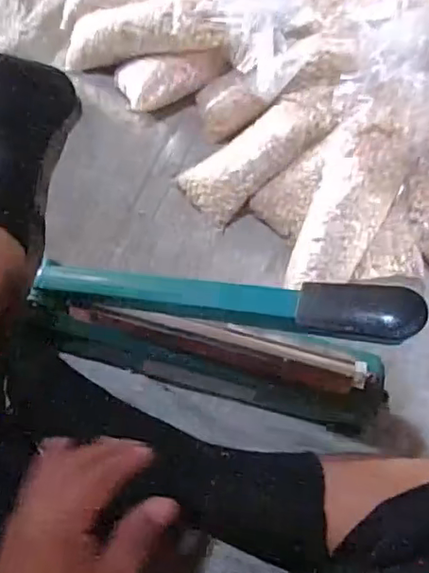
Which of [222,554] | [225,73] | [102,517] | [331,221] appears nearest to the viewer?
[102,517]

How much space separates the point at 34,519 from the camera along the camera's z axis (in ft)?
1.187

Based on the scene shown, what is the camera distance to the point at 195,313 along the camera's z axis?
2.049ft

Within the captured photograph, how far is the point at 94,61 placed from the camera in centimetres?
76.3

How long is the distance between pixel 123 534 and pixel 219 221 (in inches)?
16.84

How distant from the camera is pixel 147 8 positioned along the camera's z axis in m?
0.728

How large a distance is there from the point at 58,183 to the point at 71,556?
0.482 meters

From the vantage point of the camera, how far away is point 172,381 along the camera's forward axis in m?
0.643

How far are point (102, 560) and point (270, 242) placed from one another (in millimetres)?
450

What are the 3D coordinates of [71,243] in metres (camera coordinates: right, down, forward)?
(-0.179, -0.053, 0.696)

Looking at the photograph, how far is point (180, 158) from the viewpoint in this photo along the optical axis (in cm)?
75.5

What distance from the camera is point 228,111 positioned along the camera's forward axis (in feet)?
2.440

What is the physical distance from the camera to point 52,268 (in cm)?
57.8

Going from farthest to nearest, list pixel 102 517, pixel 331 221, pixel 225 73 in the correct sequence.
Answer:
1. pixel 225 73
2. pixel 331 221
3. pixel 102 517

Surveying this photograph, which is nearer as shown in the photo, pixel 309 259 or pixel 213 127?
pixel 309 259

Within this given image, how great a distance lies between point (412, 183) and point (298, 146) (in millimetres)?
140

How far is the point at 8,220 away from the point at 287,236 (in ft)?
1.109

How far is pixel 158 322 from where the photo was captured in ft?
2.050

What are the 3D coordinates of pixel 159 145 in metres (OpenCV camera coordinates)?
(-0.075, -0.187, 0.760)

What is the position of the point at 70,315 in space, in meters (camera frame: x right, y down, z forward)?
(-0.157, 0.031, 0.604)

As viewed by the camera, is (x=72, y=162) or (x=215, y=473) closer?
(x=215, y=473)

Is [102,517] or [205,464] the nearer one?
[102,517]

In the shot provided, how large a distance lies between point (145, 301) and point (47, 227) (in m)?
0.176
